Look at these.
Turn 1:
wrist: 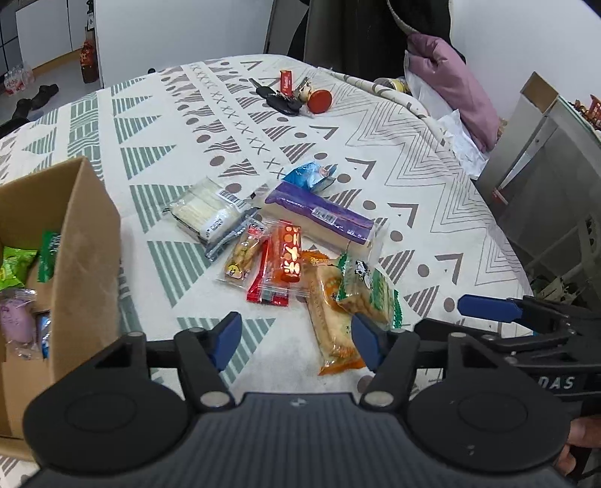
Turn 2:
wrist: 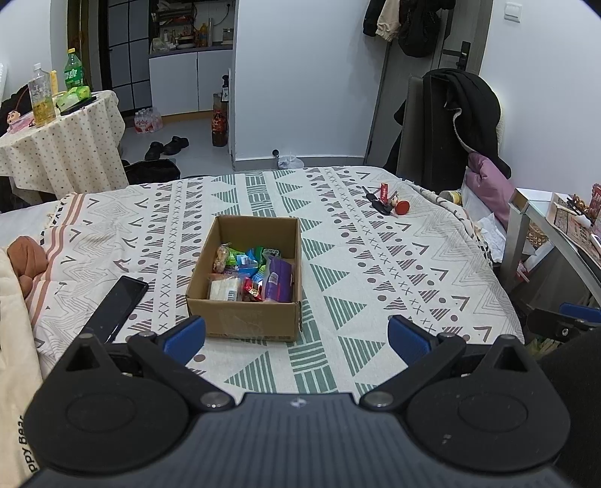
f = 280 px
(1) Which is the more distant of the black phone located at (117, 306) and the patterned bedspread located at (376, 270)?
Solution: The patterned bedspread.
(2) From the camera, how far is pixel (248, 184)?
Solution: Approx. 78.4 centimetres.
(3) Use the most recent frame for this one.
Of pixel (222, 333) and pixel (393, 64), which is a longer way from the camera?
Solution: Pixel (393, 64).
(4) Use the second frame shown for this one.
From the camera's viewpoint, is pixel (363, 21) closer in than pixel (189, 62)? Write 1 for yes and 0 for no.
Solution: 1
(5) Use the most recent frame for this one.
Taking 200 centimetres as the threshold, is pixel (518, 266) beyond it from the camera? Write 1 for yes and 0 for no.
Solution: 0
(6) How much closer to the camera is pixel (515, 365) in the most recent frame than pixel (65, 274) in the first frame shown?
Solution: 4.8 centimetres.
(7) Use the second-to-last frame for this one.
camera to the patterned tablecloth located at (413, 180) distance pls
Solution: Approx. 35.3 centimetres.
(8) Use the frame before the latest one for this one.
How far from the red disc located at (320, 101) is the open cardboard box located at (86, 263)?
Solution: Approx. 39.4 centimetres.
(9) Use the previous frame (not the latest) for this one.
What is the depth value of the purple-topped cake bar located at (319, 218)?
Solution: Approx. 25.8 centimetres.
